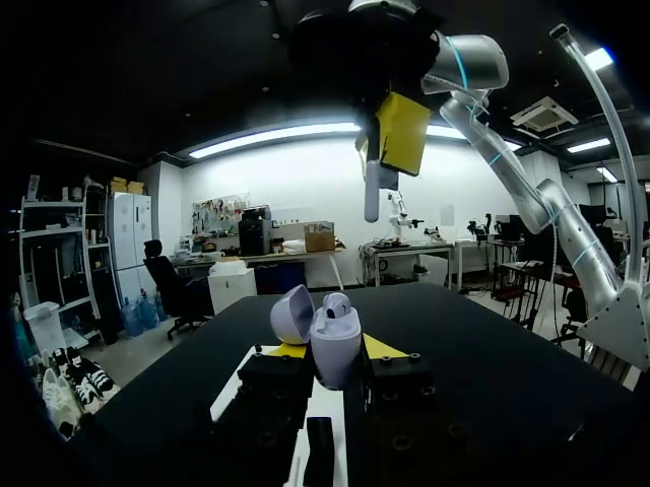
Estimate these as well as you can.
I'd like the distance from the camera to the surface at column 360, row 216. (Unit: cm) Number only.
307.5
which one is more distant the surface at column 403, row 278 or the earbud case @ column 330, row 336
surface at column 403, row 278
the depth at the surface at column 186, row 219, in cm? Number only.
309.4
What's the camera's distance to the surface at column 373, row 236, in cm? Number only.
309.1
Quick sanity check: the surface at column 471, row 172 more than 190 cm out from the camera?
yes
